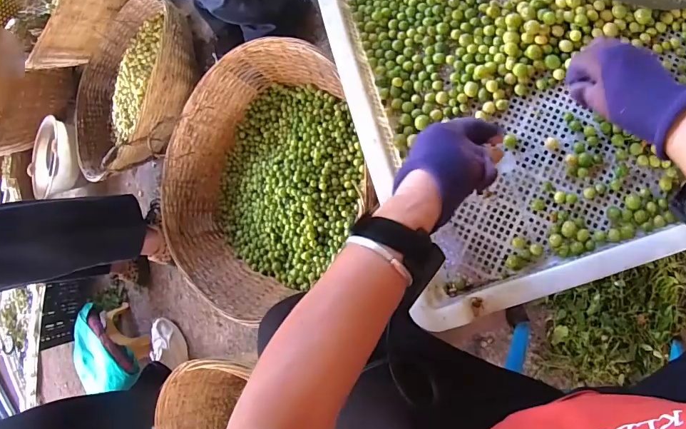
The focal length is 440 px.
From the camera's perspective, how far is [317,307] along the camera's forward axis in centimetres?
32.1

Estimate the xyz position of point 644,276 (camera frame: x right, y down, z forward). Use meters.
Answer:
(0.510, 0.093, 0.612)

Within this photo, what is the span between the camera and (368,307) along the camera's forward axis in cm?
33.2

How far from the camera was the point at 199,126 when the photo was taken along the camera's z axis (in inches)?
38.99

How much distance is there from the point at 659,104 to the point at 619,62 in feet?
0.171

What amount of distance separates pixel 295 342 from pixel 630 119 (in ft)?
1.030

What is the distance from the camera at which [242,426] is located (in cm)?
27.0

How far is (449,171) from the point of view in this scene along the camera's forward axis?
355 mm

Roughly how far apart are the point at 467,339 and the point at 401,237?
1.695 ft

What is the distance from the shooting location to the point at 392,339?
1.365ft

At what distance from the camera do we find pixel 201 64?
4.081 ft

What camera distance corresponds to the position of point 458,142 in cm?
37.7

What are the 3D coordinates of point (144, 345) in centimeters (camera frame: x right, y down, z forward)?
(-65.4, 37.0, 124.9)

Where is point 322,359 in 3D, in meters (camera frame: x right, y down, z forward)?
(-0.018, 0.104, 0.307)

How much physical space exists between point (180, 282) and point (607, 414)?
1.186m

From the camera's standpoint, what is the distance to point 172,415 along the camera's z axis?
0.754m

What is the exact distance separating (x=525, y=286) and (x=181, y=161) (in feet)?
2.780
